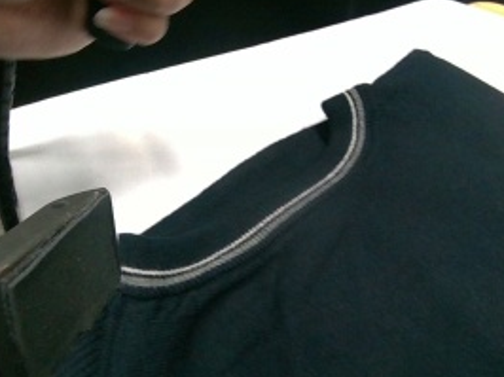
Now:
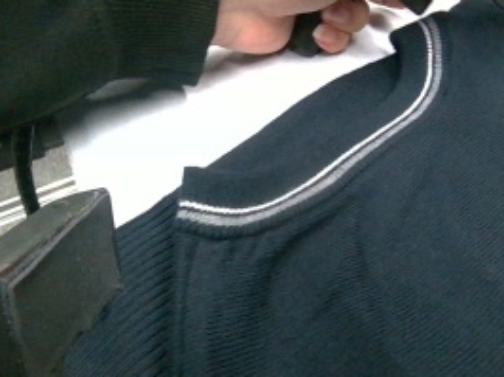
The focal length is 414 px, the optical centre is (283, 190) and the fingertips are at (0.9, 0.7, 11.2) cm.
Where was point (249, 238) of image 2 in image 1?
[174, 297]
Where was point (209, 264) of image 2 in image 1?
[135, 322]
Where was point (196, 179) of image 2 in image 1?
[129, 245]
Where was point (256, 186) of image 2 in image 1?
[184, 249]
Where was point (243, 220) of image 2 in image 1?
[170, 281]
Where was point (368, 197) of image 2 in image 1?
[288, 256]
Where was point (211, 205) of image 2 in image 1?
[140, 268]
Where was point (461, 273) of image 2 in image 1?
[363, 324]
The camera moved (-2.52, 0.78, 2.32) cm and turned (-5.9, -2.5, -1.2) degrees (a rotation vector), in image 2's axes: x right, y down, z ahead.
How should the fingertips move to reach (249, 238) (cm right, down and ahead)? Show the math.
Match in image 1: (174, 297)
Lens distortion: small
Corrected for the turn = (174, 297) rotated by (5.9, 2.5, 1.2) degrees = (193, 250)
Shift in x = 193 - 249 = -56 px
Pixels from centre = 193 - 283 = -90 px
Depth = (focal length × move right - pixels from centre × move ahead) / shift = (414 × (-2.52) - (-90) × 2.32) / (-56) = (-1043.28 - (-208.8)) / (-56) = -834.48 / (-56) = 14.9 cm
Right of the camera = (x - centre x) × depth / focal length = (249 - 283) × 14.9 / 414 = -1.2 cm
Down from the camera = (y - centre y) × depth / focal length = (238 - 190) × 14.9 / 414 = 1.7 cm
From the fingertips = (right, down, depth) - fingertips = (-1.2, 1.7, 14.9) - (0.9, 0.7, 11.2) = (-2.1, 1.0, 3.7) cm
Is that point where the fingertips would close? no
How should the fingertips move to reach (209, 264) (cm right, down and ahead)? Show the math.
Match in image 1: (135, 322)
Lens distortion: small
Corrected for the turn = (135, 322) rotated by (5.9, 2.5, 1.2) degrees = (156, 272)
Shift in x = 156 - 209 = -53 px
Pixels from centre = 156 - 283 = -127 px
Depth = (focal length × move right - pixels from centre × move ahead) / shift = (414 × (-2.52) - (-127) × 2.32) / (-53) = (-1043.28 - (-294.64)) / (-53) = -748.64 / (-53) = 14.1 cm
Right of the camera = (x - centre x) × depth / focal length = (209 - 283) × 14.1 / 414 = -2.5 cm
Down from the camera = (y - centre y) × depth / focal length = (264 - 190) × 14.1 / 414 = 2.5 cm
From the fingertips = (right, down, depth) - fingertips = (-2.5, 2.5, 14.1) - (0.9, 0.7, 11.2) = (-3.4, 1.8, 2.9) cm
Is that point where the fingertips would close? no
